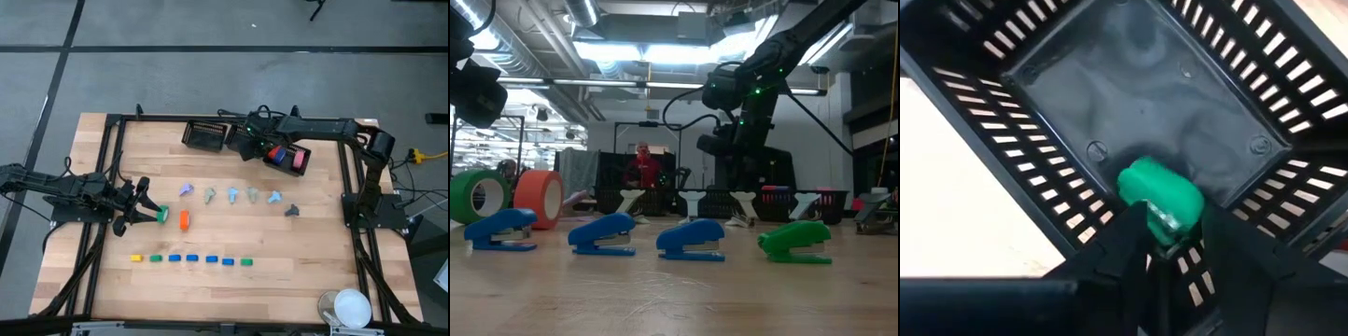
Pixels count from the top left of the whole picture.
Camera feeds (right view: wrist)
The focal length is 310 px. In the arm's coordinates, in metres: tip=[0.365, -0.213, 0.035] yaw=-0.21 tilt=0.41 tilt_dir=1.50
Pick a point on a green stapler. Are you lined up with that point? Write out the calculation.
Green stapler: at (1161, 192)
Where the gripper would land: (1178, 213)
Error right in the picture ≈ -0.007 m
Error up in the picture ≈ 0.008 m
Picture right, in the arm's axes = (cos(yaw), sin(yaw)) = (cos(-0.21), sin(-0.21)) = (0.978, -0.208)
Picture up, in the arm's axes = (-sin(yaw), cos(yaw)) = (0.208, 0.978)
Move = error right * picture right + error up * picture up = -0.007 * (0.978, -0.208) + 0.008 * (0.208, 0.978) = (-0.005, 0.009) m
Goal = tip + move = (0.365, -0.213) + (-0.005, 0.009) = (0.360, -0.204) m
Length of the move = sqrt((-0.005)^2 + 0.009^2) = 0.010 m
Lined up (within 0.02 m)? 0.010 < 0.02, so yes
